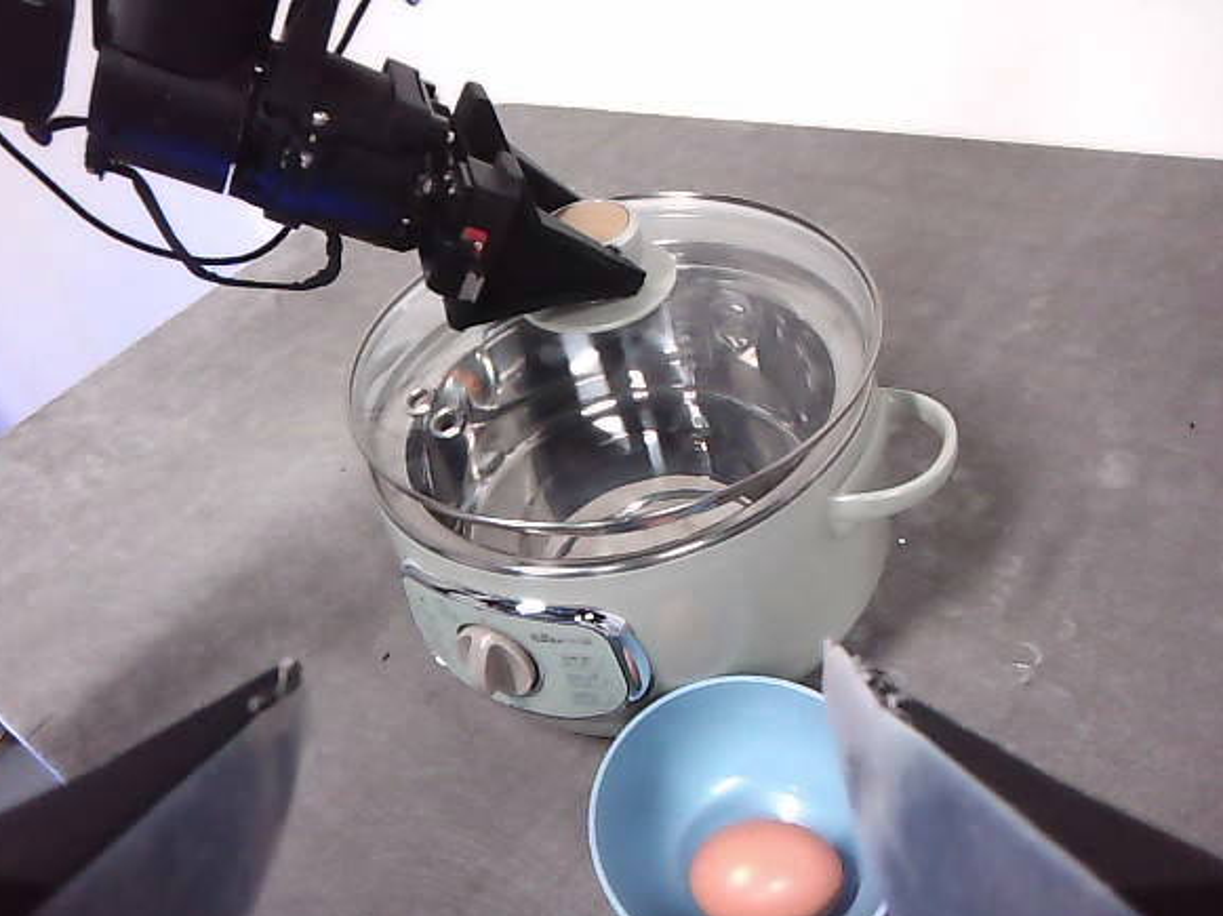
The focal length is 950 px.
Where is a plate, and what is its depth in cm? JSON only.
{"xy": [643, 790], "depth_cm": 40.0}
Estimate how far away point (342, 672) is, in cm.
52.7
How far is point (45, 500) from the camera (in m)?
0.71
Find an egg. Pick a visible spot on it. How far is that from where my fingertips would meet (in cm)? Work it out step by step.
Where the fingertips would meet: at (573, 685), depth ≈ 13.4 cm
Egg: at (769, 877), depth ≈ 35.9 cm
Forward = object depth − fingertip depth = 35.9 − 13.4 = 22.5 cm
Right of the fingertips ≈ 7.3 cm
Down from the fingertips ≈ 11.5 cm
Distance = √(forward² + right² + down²) = √(22.5² + 7.3² + 11.5²) = 26.3 cm
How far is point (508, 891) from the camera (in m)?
0.42
